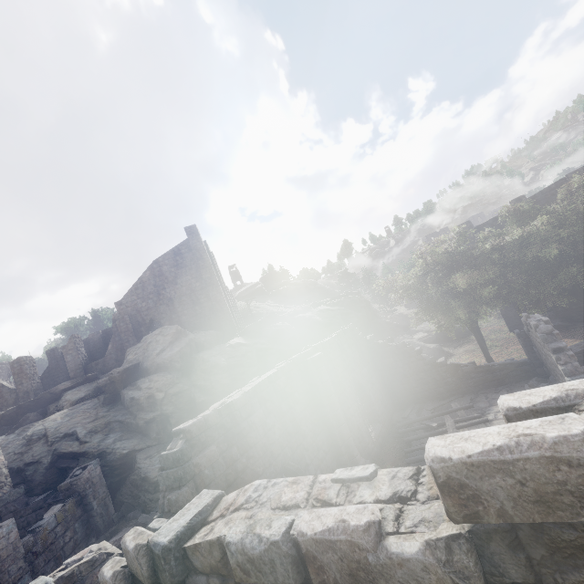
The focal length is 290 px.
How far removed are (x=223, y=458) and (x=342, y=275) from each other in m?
73.9

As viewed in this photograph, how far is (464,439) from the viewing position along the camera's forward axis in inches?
65.6

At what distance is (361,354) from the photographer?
19.7 metres

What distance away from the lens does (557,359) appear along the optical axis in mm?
12344

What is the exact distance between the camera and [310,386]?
13.1m

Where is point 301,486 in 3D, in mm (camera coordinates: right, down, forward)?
(91, 1846, 2768)

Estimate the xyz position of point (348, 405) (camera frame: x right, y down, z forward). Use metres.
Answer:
(2.92, 5.92, 15.22)

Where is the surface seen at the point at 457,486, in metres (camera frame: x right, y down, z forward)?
(0.91, 1.07, 1.61)

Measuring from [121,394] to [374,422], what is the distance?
17.9m

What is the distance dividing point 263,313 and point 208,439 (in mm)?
45217

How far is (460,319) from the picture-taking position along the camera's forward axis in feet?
66.0

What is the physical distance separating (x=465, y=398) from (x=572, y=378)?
6833mm

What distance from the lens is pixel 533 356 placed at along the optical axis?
16.9 metres

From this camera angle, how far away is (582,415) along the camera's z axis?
1.63 meters

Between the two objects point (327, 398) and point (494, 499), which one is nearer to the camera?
point (494, 499)

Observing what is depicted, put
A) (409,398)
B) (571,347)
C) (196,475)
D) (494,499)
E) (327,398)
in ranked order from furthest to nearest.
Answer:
(409,398) → (571,347) → (327,398) → (196,475) → (494,499)

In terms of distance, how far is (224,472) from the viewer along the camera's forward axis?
799cm

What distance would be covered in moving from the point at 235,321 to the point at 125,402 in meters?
15.6

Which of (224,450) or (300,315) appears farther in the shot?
(300,315)

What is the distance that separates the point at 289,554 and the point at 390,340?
813 inches

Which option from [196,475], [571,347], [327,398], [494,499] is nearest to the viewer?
[494,499]

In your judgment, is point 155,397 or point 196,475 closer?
point 196,475

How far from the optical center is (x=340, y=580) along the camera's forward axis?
2.03 metres
